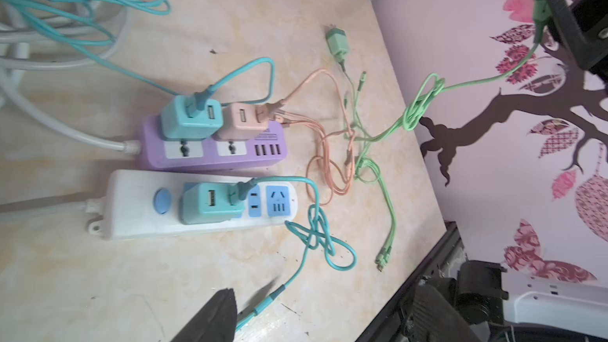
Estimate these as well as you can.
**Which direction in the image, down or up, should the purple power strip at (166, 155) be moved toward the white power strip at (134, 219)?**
down

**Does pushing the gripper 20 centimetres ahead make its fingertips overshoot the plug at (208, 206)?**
yes

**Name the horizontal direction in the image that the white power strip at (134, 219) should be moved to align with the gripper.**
right

